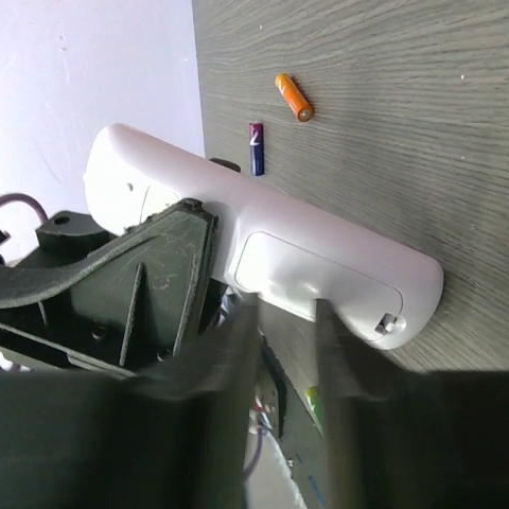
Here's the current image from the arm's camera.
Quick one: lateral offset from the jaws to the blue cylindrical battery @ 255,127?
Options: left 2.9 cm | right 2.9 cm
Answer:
left 2.9 cm
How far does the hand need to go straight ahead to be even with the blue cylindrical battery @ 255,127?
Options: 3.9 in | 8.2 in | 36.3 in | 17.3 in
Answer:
8.2 in
